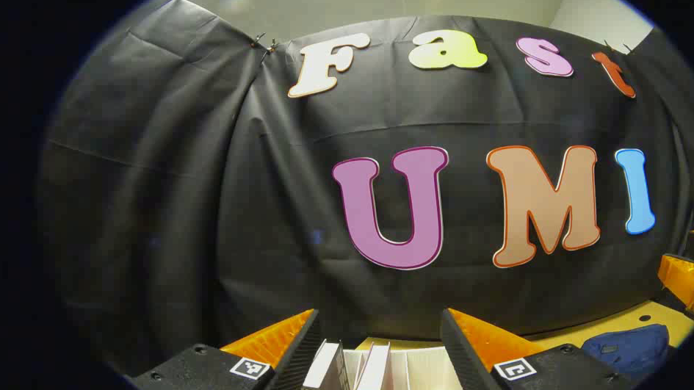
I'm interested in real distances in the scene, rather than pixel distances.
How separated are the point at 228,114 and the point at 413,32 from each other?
732 mm

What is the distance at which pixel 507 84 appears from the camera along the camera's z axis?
464 mm

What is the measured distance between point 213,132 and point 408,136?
575 millimetres

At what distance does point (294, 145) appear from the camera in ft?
2.321

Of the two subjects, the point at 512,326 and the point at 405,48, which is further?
the point at 405,48

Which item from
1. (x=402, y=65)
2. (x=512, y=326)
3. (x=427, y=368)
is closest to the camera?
(x=427, y=368)

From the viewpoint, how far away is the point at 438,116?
0.530 meters

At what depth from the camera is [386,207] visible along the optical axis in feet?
1.847

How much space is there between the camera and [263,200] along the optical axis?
2.081ft

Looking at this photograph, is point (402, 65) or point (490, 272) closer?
point (490, 272)

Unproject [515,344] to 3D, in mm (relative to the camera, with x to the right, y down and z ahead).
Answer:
(74, 79, 66)

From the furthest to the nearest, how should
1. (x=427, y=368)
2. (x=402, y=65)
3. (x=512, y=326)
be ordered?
(x=402, y=65), (x=512, y=326), (x=427, y=368)

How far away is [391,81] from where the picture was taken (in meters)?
0.629

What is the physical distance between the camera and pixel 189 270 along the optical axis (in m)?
0.469

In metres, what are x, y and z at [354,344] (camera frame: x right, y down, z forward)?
(0.002, 0.540, 0.612)

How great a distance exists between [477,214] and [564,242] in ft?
0.823

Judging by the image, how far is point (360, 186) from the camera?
600mm

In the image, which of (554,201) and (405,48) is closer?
(554,201)

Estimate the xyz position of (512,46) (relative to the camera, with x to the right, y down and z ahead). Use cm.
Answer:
(49.1, -56.1, 46.3)

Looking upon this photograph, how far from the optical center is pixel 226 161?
0.618 metres

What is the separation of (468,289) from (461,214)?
215 mm

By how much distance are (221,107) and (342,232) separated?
0.631 metres

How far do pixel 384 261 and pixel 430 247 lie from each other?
0.442ft
